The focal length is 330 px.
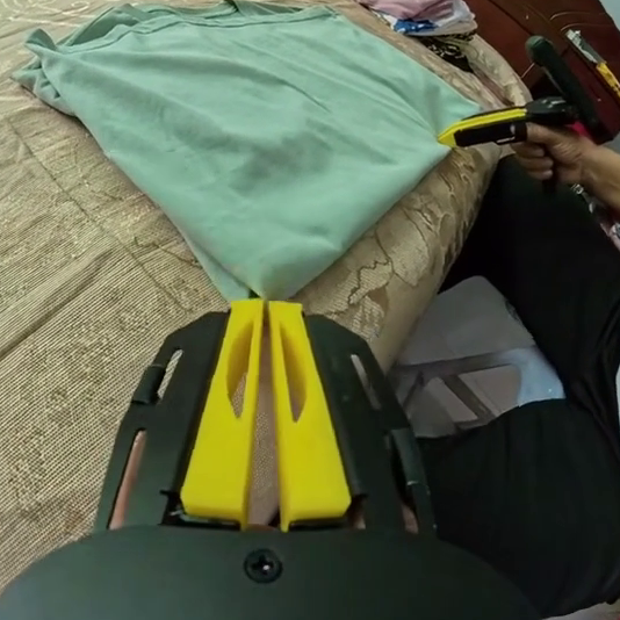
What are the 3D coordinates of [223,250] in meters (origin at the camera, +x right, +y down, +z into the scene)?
(-0.052, -0.037, 0.194)

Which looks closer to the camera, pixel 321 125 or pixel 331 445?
pixel 331 445

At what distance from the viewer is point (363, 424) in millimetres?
80

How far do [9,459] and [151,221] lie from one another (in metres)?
0.175

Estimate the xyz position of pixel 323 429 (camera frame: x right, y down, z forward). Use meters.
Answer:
(0.004, 0.029, 0.078)

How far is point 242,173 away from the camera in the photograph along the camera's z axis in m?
0.230

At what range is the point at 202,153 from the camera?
8.73 inches

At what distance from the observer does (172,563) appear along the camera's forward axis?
42 mm

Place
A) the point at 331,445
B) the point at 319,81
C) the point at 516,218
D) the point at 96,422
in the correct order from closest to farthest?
the point at 331,445 < the point at 96,422 < the point at 319,81 < the point at 516,218

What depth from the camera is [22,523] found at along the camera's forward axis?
0.332 ft

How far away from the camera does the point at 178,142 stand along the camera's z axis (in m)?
0.217

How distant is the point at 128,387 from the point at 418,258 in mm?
270

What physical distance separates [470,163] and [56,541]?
640 mm

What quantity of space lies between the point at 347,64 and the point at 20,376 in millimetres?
564

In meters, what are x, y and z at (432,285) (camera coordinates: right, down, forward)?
(0.130, -0.026, 0.337)

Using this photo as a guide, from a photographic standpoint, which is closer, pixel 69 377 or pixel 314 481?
pixel 314 481

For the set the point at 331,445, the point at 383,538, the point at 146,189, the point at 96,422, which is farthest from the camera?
the point at 146,189

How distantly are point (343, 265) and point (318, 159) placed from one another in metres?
0.104

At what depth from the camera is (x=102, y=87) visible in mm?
200

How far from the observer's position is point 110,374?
156mm

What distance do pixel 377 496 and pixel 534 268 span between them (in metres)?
0.650

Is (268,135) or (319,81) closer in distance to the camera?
(268,135)

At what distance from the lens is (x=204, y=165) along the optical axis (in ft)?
0.717
